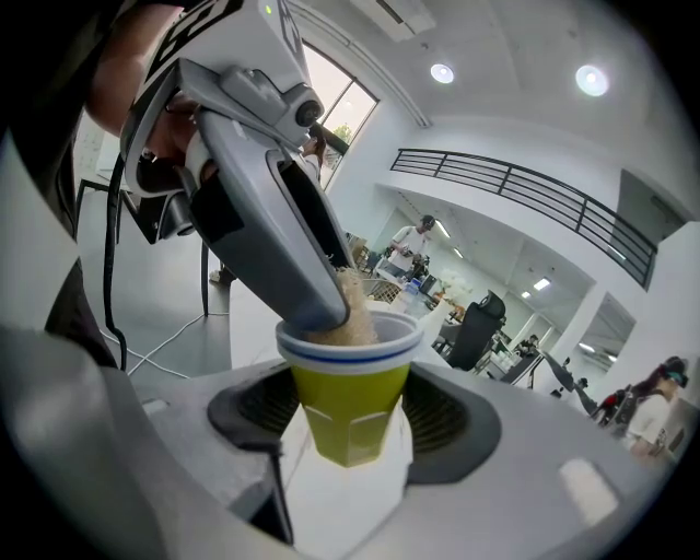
Input: Are the camera and point 213,302 more than 3 meters apart? Write 1 for yes and 0 for no.
Output: 0
Input: Calculate the distance from point 467,348 to point 213,302. (in m)
Output: Around 2.05 meters.
Input: Does the camera see point 393,223 from a shorter distance than point 467,348? Write 1 for yes and 0 for no.
Output: 0
Input: How far are point 393,223 and point 412,184 from each other in m?
Output: Around 1.92 meters.
Input: If I'm looking through this camera, how far away is point 476,278 in m?
Output: Around 5.34 meters.
Input: What distance separates point 481,336 from point 476,278 in m?
Output: Around 5.67 meters.
Input: Estimate how far from the lens point 391,151 is. (in m)
Output: Around 3.83 meters.
Input: Quick one: how much further out is point 412,184 than point 481,336 in m?
Output: Around 2.32 meters.
